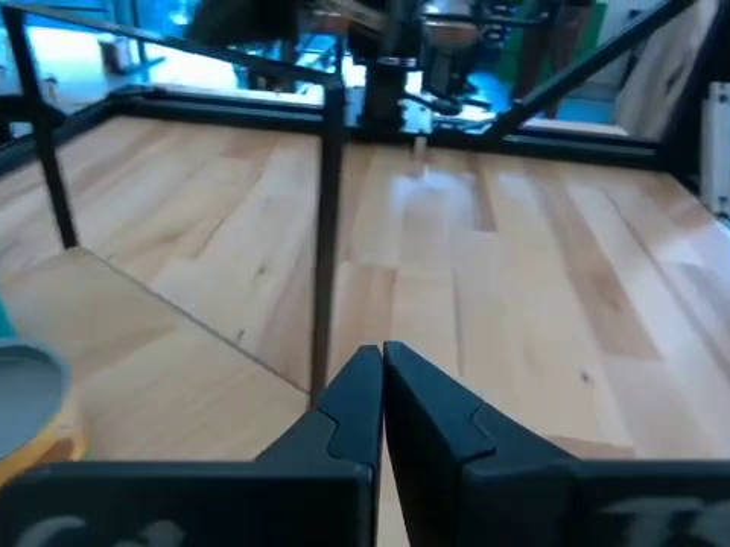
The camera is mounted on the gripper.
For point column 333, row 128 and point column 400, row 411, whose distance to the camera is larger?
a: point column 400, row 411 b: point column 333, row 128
b
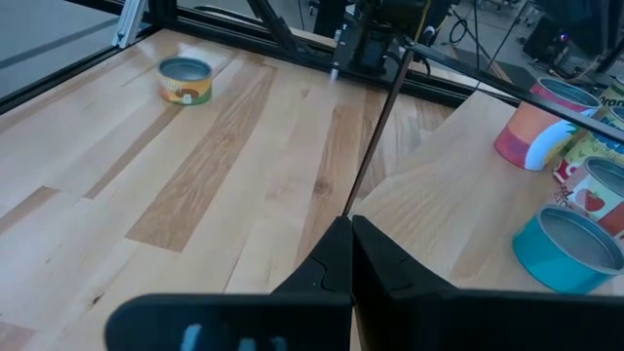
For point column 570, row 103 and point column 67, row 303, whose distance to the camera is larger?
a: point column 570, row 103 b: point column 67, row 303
a
